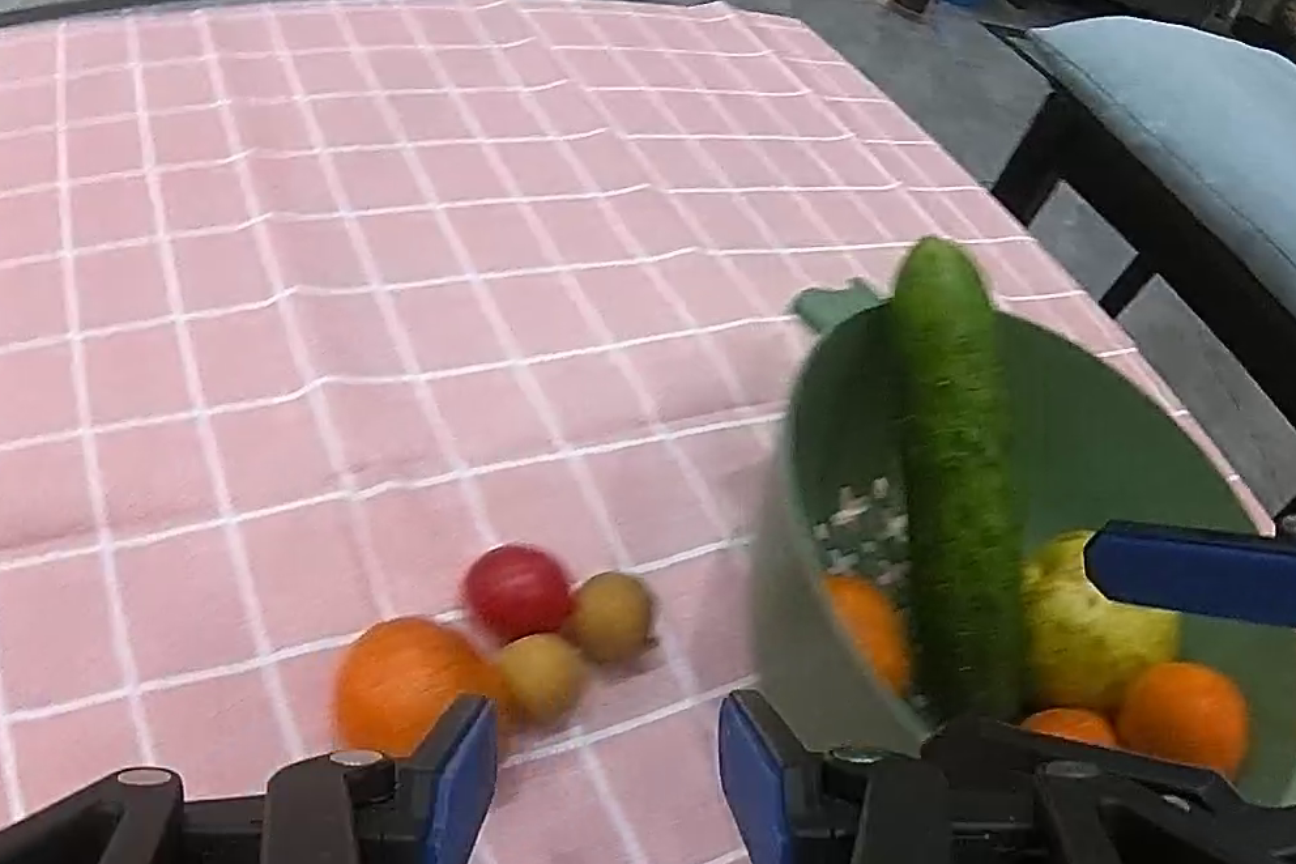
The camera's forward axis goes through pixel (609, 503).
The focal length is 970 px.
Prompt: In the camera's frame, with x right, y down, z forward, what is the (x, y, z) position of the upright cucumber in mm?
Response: 103, 1, 275

